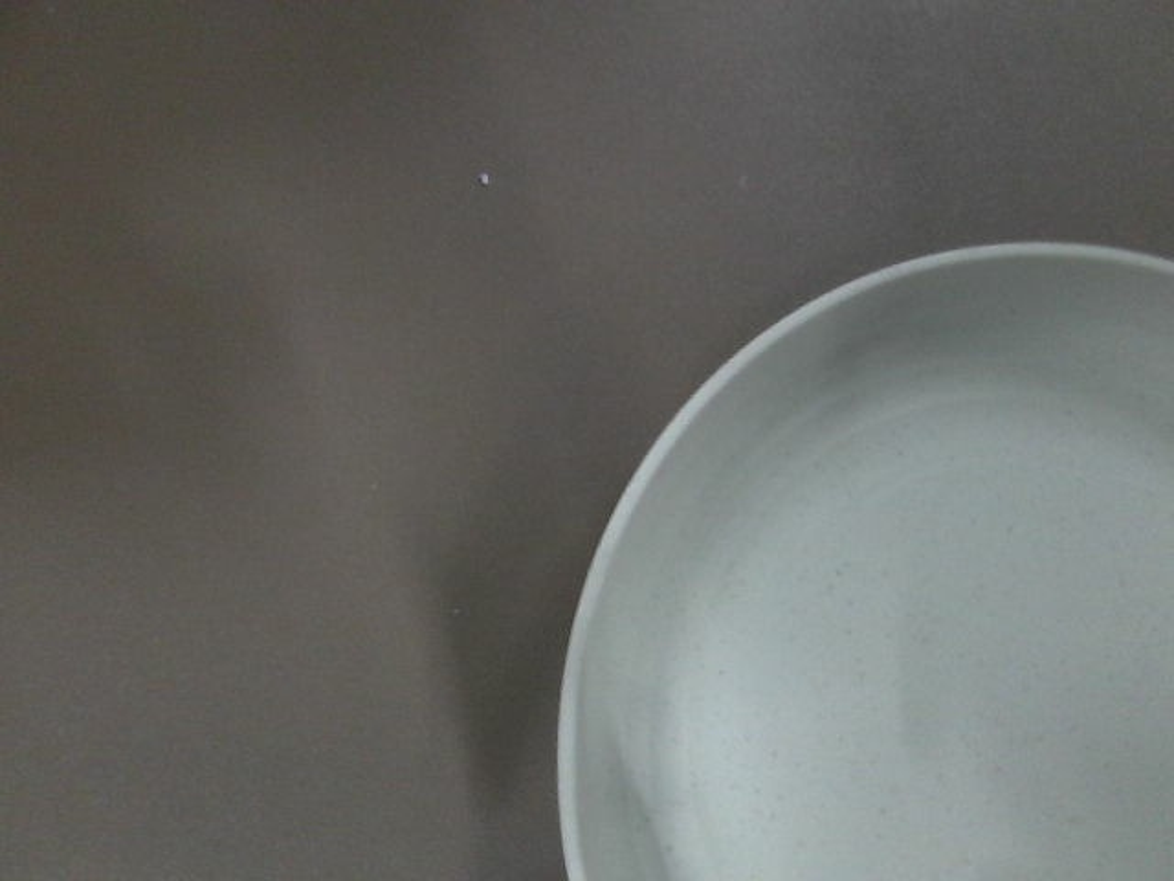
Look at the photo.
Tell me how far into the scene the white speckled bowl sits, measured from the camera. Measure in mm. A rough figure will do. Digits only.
185
